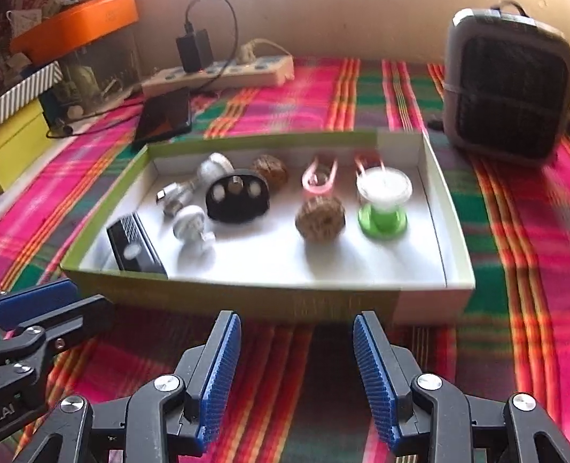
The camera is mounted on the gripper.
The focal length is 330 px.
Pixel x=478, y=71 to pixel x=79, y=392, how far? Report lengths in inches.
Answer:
14.3
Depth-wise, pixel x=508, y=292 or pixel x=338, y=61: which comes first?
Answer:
pixel x=508, y=292
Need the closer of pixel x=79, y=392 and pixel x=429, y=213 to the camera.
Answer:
pixel x=79, y=392
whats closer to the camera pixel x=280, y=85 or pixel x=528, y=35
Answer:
pixel x=528, y=35
